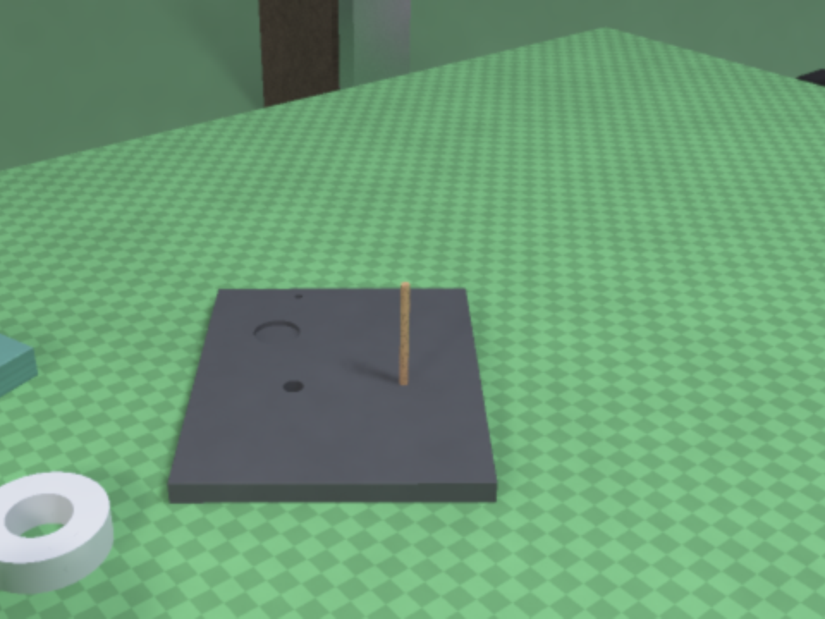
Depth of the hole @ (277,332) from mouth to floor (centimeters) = 0.4
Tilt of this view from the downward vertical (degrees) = 60
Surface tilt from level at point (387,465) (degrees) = 0
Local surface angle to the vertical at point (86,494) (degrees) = 90
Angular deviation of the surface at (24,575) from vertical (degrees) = 0
